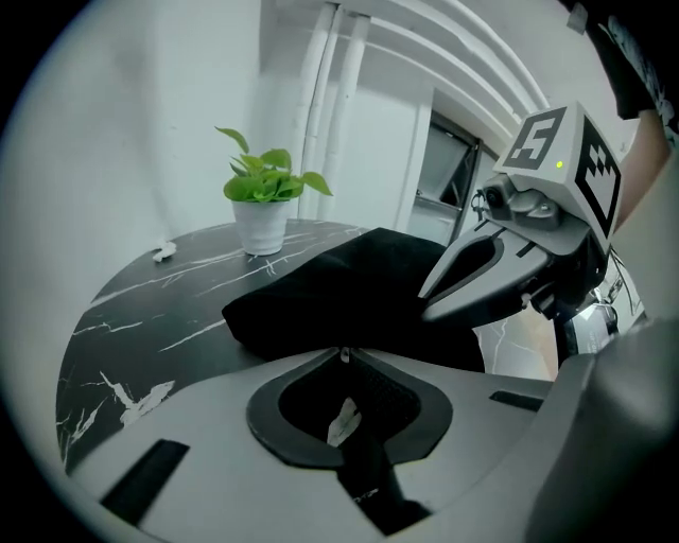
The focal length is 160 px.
Please tell me the depth of point (221,162) as seen from the camera.
A) 266 mm B) 486 mm
Answer: B) 486 mm
what depth is point (294,124) at
A) 292 mm B) 567 mm
Answer: B) 567 mm
How far away does point (243,260) sit from the point where this was shot?
A) 555 mm B) 2610 mm C) 256 mm D) 1204 mm
Answer: C) 256 mm
From where the camera stands, is point (239,265) or point (375,170) closer?
A) point (375,170) B) point (239,265)
Answer: B) point (239,265)
Along the viewing direction, how far away is point (255,194)?
A) 203 mm B) 104 mm
Answer: A) 203 mm
how far apart point (294,124) and point (221,162)
A) 1597 mm B) 764 mm C) 3336 mm D) 366 mm
Answer: D) 366 mm
